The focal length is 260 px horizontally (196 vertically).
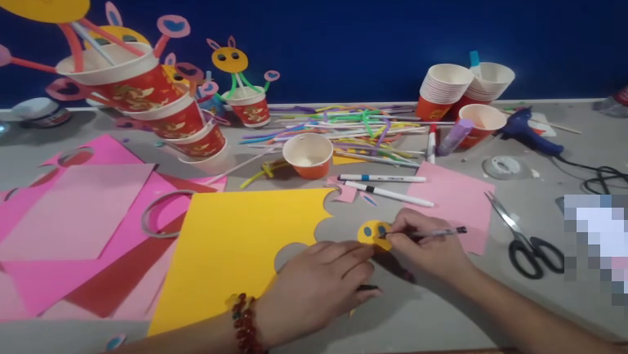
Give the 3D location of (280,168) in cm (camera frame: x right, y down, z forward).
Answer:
(-5.4, -2.3, 44.7)

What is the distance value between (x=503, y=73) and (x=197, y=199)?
1.865 ft

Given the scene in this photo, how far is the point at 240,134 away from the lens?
19.66 inches

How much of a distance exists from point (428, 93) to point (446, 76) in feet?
0.200

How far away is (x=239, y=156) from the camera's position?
47.0cm

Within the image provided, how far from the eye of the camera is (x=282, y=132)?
0.478 metres

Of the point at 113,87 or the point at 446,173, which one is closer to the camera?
the point at 113,87

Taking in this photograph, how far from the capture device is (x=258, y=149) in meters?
0.473

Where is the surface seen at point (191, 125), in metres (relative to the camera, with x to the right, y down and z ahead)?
(-0.149, -0.085, 0.319)

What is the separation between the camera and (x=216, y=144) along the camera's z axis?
1.267 feet

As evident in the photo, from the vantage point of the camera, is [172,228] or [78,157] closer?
[172,228]

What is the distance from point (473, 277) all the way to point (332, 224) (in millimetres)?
184

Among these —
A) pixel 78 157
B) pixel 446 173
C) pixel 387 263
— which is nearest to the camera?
pixel 387 263

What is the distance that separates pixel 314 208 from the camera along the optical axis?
41.3 centimetres

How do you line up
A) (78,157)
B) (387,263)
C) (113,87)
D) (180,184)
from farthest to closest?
(78,157)
(180,184)
(387,263)
(113,87)

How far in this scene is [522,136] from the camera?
16.80 inches

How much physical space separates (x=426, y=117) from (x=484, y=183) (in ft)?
0.599

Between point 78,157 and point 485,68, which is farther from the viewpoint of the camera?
point 78,157

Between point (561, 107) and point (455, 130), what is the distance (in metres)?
0.337

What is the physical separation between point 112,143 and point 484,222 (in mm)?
656

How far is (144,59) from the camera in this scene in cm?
22.2

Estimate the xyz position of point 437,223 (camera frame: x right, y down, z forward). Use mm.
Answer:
(147, 71, 315)

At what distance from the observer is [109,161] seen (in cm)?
49.5
